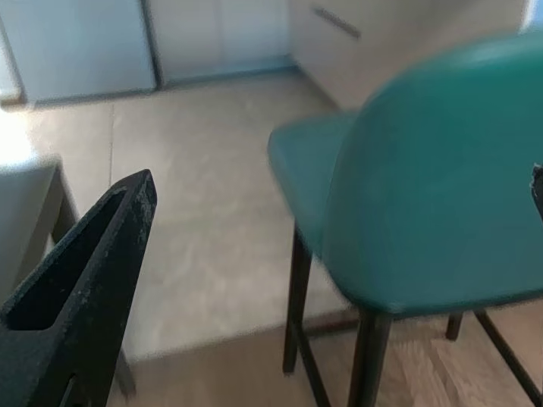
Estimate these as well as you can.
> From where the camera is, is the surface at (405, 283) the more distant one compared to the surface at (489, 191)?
yes
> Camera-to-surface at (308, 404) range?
about 101.6 centimetres
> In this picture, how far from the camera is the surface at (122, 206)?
about 10.7 centimetres
